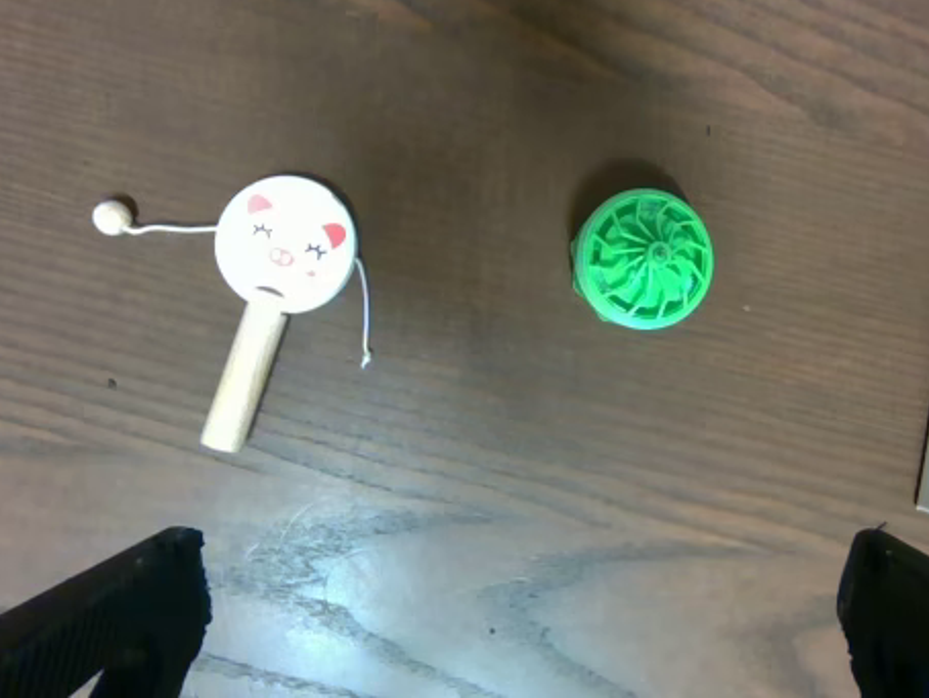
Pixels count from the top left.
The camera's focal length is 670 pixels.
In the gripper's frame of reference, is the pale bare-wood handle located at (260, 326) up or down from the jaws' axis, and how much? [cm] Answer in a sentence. In the gripper frame, the vertical correction needed to align with the pale bare-wood handle located at (260, 326) is 3.2 cm down.
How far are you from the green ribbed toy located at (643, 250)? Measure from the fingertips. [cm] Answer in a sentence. Distance from the claw tips to the green ribbed toy located at (643, 250) is estimated at 16.4 cm.
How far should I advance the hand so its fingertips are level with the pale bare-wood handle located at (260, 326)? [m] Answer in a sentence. Only counting the approach direction, the pale bare-wood handle located at (260, 326) is forward of the fingertip plane by 0.145 m.
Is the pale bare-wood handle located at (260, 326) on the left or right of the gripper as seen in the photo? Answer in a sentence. The pale bare-wood handle located at (260, 326) lies to the gripper's left.
